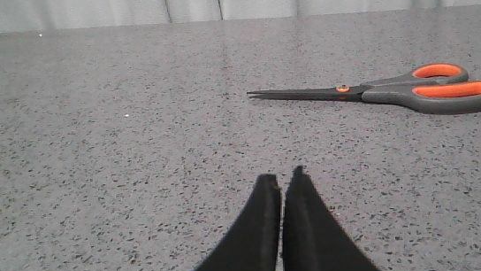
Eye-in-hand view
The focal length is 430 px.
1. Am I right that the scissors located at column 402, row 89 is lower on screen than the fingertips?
No.
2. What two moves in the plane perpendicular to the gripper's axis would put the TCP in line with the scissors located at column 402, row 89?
The gripper should go 9.9 centimetres to the right and 5.7 centimetres down.
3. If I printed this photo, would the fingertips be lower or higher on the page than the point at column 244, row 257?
The fingertips are higher in the photo.
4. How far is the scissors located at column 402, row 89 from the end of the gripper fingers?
I'd put it at 25.5 centimetres.
